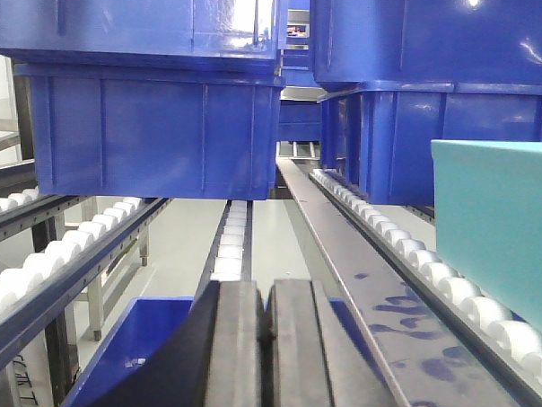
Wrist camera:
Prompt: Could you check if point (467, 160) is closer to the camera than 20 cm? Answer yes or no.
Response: no

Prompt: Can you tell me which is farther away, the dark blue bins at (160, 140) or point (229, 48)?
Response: the dark blue bins at (160, 140)

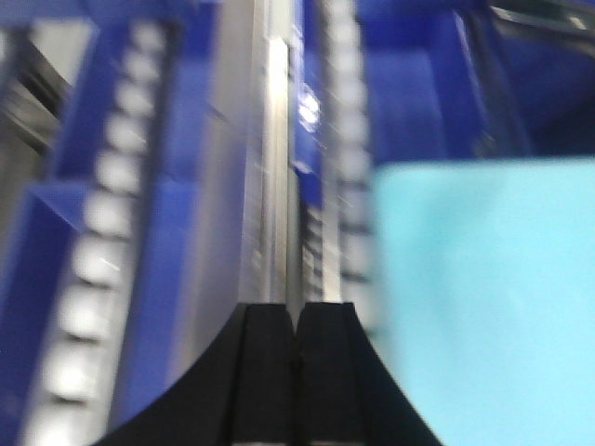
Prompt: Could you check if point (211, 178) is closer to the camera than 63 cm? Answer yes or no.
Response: yes

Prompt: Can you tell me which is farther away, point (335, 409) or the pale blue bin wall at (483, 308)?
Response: the pale blue bin wall at (483, 308)

